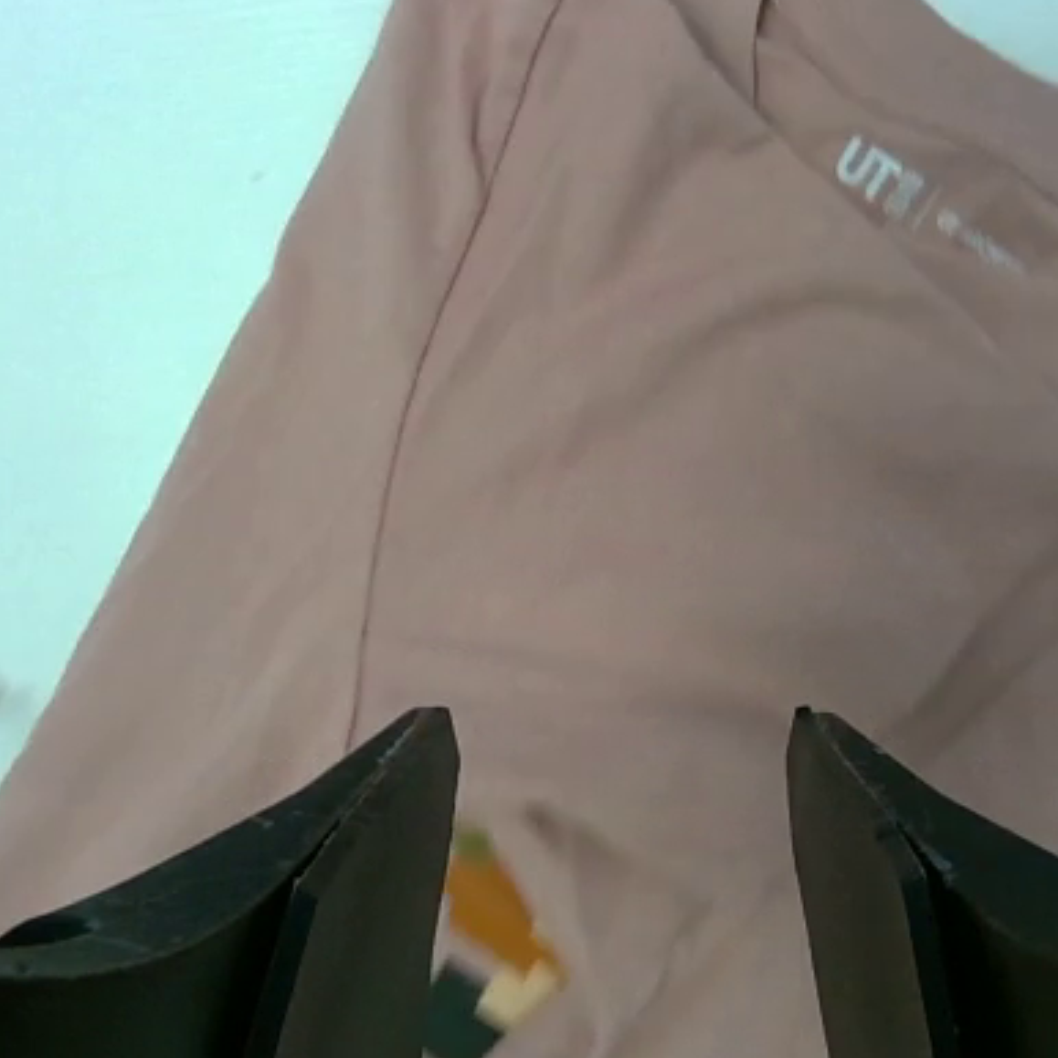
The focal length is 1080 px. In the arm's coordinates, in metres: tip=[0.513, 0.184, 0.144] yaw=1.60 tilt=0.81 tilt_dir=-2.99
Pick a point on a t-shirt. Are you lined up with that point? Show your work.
T-shirt: pixel (790, 453)
Spot straight below the gripper: (690, 637)
Gap right in the image ≈ 0.026 m
Gap up in the image ≈ 0.047 m
Image right, in the arm's axes = (cos(yaw), sin(yaw)) = (cos(1.60), sin(1.60)) = (-0.029, 1.000)
Image up, in the arm's axes = (-sin(yaw), cos(yaw)) = (-1.000, -0.029)
Move = gap right × image right + gap up × image up = 0.026 × (-0.029, 1.000) + 0.047 × (-1.000, -0.029) = (-0.048, 0.025) m
New position = tip + move = (0.513, 0.184) + (-0.048, 0.025) = (0.465, 0.209) m
Distance to move = √((-0.048)² + 0.025²) = 0.054 m
Lined up (within 0.02 m)? 0.054 ≥ 0.02, so no
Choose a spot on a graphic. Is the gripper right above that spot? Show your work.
Graphic: pixel (483, 952)
Spot straight below the gripper: (690, 637)
Gap right in the image ≈ -0.056 m
Gap up in the image ≈ -0.087 m
Image right, in the arm's axes = (cos(yaw), sin(yaw)) = (cos(1.60), sin(1.60)) = (-0.029, 1.000)
Image up, in the arm's axes = (-sin(yaw), cos(yaw)) = (-1.000, -0.029)
Move = gap right × image right + gap up × image up = -0.056 × (-0.029, 1.000) + (-0.087) × (-1.000, -0.029) = (0.089, -0.053) m
New position = tip + move = (0.513, 0.184) + (0.089, -0.053) = (0.602, 0.131) m
Distance to move = √(0.089² + (-0.053)²) = 0.104 m
Lined up (within 0.02 m)? 0.104 ≥ 0.02, so no
